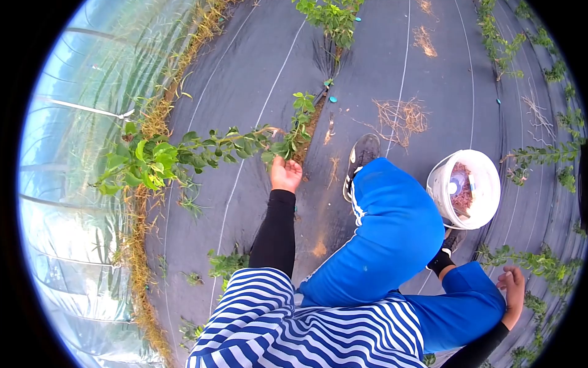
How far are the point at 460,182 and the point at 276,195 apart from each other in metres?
0.545

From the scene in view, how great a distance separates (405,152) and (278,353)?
0.738 m

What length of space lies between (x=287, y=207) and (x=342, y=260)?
18.8 centimetres

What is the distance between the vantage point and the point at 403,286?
0.595 meters

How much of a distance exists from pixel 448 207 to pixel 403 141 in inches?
12.82

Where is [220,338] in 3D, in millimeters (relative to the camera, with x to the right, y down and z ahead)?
(-85, 169, 146)

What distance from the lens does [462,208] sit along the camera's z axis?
0.487 m

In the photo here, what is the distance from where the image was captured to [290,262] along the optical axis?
0.392 meters

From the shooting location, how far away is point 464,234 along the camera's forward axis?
489 millimetres

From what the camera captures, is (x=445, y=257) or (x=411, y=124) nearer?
(x=445, y=257)

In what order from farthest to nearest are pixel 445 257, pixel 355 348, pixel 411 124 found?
pixel 411 124, pixel 445 257, pixel 355 348

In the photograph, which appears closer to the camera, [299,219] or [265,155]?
[265,155]

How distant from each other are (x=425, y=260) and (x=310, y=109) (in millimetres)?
406

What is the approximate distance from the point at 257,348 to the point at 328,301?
0.228 m

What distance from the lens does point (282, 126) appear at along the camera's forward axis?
28.18 inches

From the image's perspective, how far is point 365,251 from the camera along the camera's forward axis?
0.851 feet

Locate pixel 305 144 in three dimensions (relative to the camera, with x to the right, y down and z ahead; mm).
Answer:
(44, -154, 726)

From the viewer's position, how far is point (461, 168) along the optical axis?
1.610 feet

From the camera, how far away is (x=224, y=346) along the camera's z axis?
0.436 ft

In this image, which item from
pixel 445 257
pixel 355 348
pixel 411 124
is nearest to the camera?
pixel 355 348

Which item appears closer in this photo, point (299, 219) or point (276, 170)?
point (276, 170)

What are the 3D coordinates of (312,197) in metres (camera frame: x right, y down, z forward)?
(0.071, 0.050, 0.726)

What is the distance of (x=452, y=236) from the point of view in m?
0.511
